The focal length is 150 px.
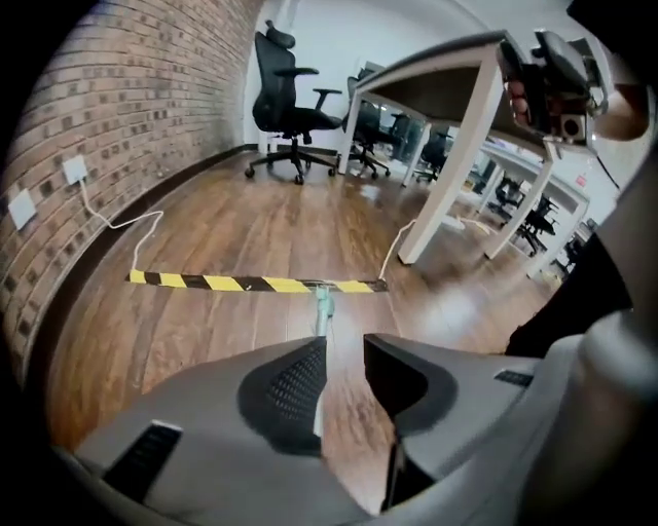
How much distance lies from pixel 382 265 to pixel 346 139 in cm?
108.8

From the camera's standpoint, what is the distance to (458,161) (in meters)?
0.283

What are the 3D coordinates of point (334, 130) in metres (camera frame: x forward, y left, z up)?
(1.611, -0.011, 1.615)

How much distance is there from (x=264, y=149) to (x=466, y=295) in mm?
2068

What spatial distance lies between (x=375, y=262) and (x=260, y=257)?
0.364 meters

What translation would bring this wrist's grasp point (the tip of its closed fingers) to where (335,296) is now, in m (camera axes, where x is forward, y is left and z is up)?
(0.276, 0.003, -0.041)

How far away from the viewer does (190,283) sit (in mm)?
324

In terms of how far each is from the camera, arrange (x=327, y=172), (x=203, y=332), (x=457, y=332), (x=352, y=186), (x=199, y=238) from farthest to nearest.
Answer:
(x=327, y=172)
(x=352, y=186)
(x=199, y=238)
(x=457, y=332)
(x=203, y=332)

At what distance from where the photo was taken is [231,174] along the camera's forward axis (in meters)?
0.919

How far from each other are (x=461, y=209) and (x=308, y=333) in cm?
180.1

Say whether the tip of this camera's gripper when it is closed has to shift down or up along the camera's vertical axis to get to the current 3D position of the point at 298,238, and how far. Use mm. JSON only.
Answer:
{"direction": "up", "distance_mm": 125}

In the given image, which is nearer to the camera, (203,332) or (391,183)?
(203,332)

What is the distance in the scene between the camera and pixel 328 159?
1610mm

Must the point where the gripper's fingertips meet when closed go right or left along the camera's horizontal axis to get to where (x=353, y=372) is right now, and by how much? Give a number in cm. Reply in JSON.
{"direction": "right", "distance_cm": 3.0}

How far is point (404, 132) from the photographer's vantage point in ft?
5.511

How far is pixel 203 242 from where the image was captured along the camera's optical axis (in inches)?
16.88

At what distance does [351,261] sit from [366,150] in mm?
1468

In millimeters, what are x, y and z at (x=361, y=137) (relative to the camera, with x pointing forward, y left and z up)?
(1234, -262, 1166)

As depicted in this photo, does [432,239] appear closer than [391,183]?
Yes

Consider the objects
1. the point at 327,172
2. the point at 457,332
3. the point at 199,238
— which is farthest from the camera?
the point at 327,172

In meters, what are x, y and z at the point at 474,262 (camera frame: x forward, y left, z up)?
(0.617, -0.703, -0.015)

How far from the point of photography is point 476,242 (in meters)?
0.783

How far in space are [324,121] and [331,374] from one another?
1.092m

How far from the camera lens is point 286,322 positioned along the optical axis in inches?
12.56

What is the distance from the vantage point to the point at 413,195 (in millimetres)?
1134

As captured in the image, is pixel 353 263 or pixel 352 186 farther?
pixel 352 186

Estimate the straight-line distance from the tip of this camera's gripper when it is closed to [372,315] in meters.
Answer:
0.277
